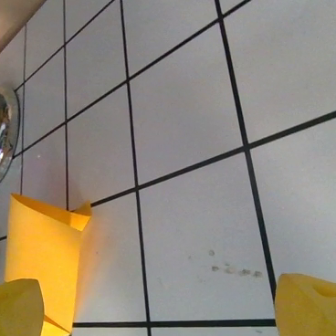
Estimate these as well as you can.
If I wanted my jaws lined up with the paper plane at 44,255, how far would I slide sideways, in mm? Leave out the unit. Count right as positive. -93
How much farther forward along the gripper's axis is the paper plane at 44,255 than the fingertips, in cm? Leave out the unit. 17.4
